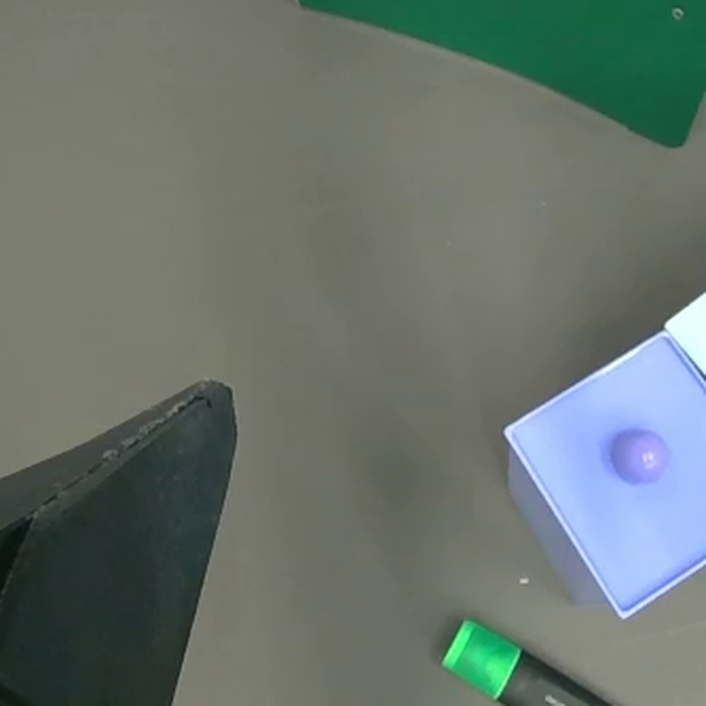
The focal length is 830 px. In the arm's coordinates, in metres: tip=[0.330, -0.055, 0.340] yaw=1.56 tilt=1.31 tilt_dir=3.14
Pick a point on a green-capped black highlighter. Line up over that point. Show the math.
Green-capped black highlighter: at (482, 658)
Spot straight below the gripper: (483, 580)
Gap right in the image ~ -0.001 m
Gap up in the image ~ -0.038 m
Image right, in the arm's axes = (cos(yaw), sin(yaw)) = (cos(1.56), sin(1.56)) = (0.011, 1.000)
Image up, in the arm's axes = (-sin(yaw), cos(yaw)) = (-1.000, 0.011)
Move = gap right * image right + gap up * image up = -0.001 * (0.011, 1.000) + (-0.038) * (-1.000, 0.011) = (0.038, -0.001) m
New position = tip + move = (0.330, -0.055) + (0.038, -0.001) = (0.368, -0.056) m
Distance to move = sqrt(0.038**2 + (-0.001)**2) = 0.038 m
Lined up before the move (within 0.02 m)? 0.038 >= 0.02, so no
